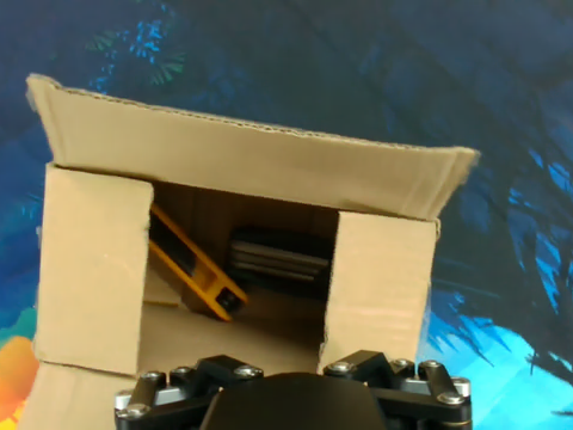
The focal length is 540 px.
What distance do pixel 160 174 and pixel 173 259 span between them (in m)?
0.144

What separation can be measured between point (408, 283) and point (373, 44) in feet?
0.724

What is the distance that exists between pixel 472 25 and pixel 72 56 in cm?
31.4

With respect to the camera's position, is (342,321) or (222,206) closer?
(342,321)

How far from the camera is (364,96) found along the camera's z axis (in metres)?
0.430

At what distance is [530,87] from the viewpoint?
43.2 cm

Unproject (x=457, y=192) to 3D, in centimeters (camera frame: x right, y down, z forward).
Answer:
(13.9, -1.8, 43.6)

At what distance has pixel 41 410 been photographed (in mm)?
280

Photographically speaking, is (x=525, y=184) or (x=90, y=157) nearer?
(x=90, y=157)

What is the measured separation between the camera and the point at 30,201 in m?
0.429

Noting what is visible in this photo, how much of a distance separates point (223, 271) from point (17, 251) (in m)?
0.164

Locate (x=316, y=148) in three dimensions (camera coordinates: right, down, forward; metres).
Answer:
(0.014, -0.030, 0.246)

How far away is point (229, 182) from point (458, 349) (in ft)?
0.900

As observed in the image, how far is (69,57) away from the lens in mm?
424

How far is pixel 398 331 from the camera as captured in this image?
28.9cm

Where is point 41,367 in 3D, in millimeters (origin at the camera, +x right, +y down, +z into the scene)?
(-130, 81, 290)

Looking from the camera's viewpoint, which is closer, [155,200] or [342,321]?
[342,321]

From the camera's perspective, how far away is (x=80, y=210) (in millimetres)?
282

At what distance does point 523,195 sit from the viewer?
1.435ft

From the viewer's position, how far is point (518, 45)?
43.0 centimetres

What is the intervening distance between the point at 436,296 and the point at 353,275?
7.53 inches
